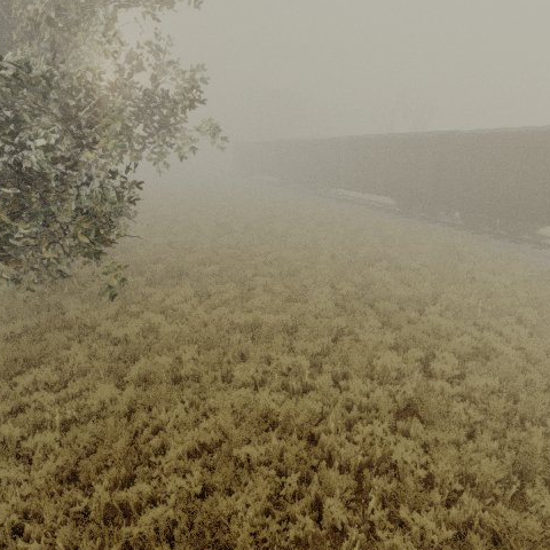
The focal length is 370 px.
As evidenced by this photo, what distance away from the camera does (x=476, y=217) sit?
1825cm

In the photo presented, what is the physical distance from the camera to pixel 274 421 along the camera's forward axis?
22.1 feet

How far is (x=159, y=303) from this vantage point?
11490 millimetres

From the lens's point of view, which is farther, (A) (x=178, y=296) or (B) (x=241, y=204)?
(B) (x=241, y=204)

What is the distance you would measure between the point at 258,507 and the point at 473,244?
51.7 ft

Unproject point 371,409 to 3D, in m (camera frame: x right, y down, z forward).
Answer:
(1.82, 2.50, 6.75)

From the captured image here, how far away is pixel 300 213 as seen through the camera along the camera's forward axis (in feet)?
81.8

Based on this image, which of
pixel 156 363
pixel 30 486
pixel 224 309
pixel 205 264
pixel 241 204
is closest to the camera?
pixel 30 486

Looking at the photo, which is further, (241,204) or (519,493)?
(241,204)

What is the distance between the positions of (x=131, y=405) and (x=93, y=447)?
52.3 inches

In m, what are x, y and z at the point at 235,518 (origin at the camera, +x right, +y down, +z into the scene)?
(-0.48, 3.04, 4.66)

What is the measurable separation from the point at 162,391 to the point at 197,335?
220cm

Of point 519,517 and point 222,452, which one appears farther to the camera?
point 222,452

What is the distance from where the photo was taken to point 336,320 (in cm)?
978

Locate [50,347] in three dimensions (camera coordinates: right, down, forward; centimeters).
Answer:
(-511, 166, 880)

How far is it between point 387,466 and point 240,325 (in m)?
5.54

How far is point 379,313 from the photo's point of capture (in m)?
10.4

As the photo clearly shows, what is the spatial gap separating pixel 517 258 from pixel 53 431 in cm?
1636

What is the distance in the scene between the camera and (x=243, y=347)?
27.3 ft

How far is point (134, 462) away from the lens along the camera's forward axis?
5.60 meters

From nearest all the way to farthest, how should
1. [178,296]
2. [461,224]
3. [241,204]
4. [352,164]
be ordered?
1. [178,296]
2. [461,224]
3. [352,164]
4. [241,204]

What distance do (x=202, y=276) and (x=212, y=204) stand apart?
1846 centimetres

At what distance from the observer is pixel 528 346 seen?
8.06 meters
